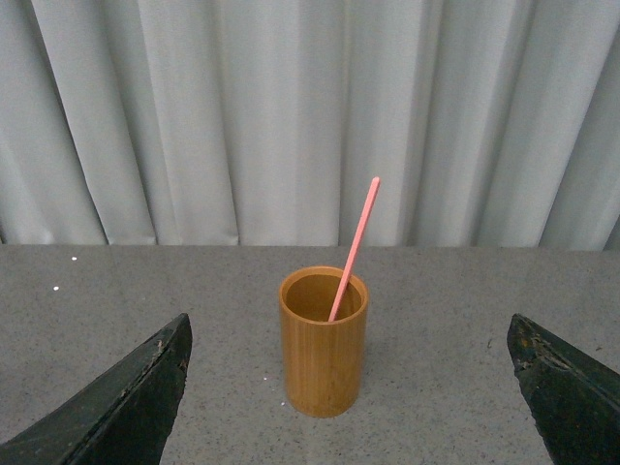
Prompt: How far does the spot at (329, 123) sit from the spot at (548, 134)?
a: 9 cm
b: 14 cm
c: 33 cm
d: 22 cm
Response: c

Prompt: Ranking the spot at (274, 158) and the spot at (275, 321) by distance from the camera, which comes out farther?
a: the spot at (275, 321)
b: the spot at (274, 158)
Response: b

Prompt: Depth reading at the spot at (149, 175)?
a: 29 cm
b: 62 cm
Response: b

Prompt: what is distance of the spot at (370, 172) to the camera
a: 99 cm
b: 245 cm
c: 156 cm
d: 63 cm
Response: d

